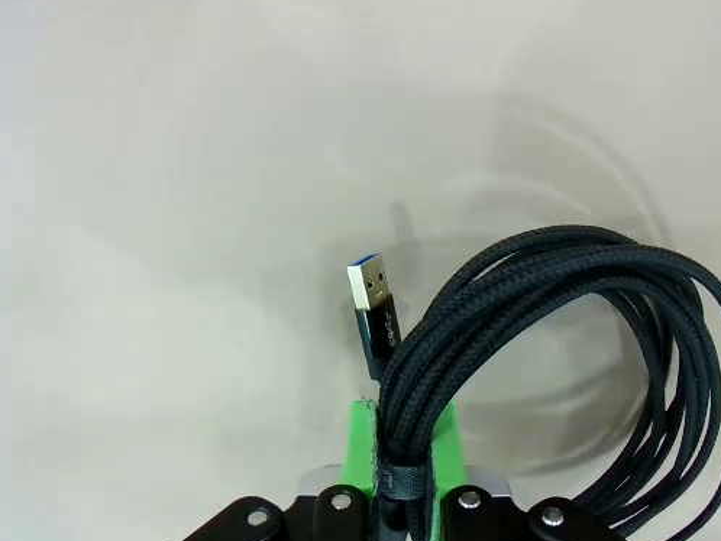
Query: How far away does point [207, 336] sit from the point where this was shot? (Unit: cm)
Result: 17.9 centimeters
Query: What's the distance to point [589, 99] from the camera position? (Unit: cm)
Result: 14.9 centimeters
Query: What is the depth value of point [298, 428]? (Unit: cm)
Result: 18.7 centimeters
Query: From this vantage point, how far off is point [162, 515]? (Unit: cm)
Result: 20.6 centimeters
